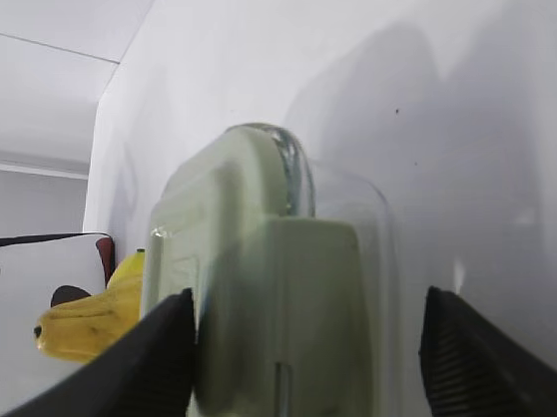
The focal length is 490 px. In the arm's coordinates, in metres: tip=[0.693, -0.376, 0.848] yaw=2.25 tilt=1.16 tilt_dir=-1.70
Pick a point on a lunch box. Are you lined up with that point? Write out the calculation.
Lunch box: at (280, 328)
Spot straight below the gripper: (308, 321)
Gap right in the image ~ 0.010 m (measured parallel to the ground, though from here the point appears left of the landing spot)
Gap up in the image ~ -0.003 m
Image right, in the arm's axes = (cos(yaw), sin(yaw)) = (cos(2.25), sin(2.25)) = (-0.628, 0.778)
Image up, in the arm's axes = (-sin(yaw), cos(yaw)) = (-0.778, -0.628)
Move = gap right * image right + gap up * image up = 0.010 * (-0.628, 0.778) + (-0.003) * (-0.778, -0.628) = (-0.004, 0.010) m
New position = tip + move = (0.693, -0.376) + (-0.004, 0.010) = (0.689, -0.366) m
Distance to move = sqrt((-0.004)**2 + 0.010**2) = 0.011 m
Lined up (within 0.02 m)? 0.011 < 0.02, so yes
